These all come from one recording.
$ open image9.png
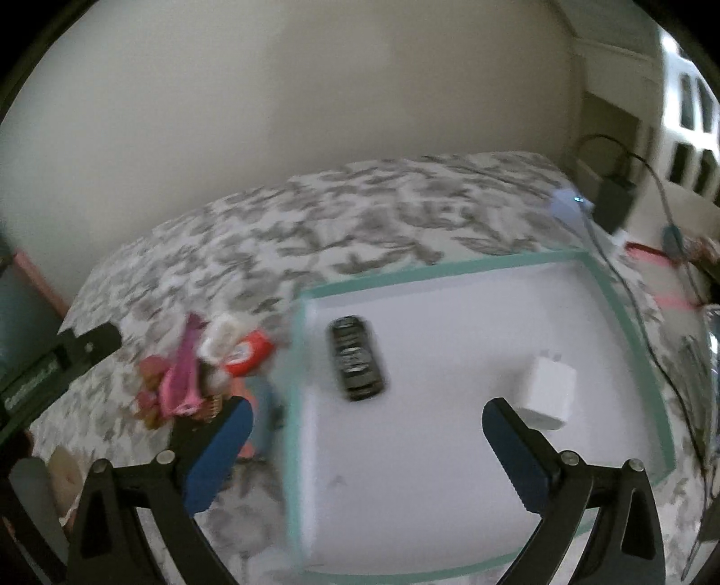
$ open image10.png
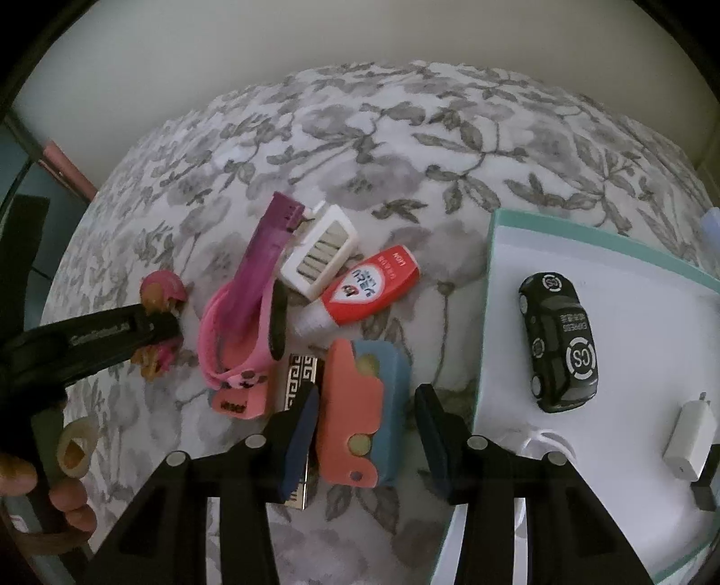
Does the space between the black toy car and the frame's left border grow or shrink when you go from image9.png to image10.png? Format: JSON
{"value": "grow"}
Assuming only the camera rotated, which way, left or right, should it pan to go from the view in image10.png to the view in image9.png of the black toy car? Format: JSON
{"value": "right"}
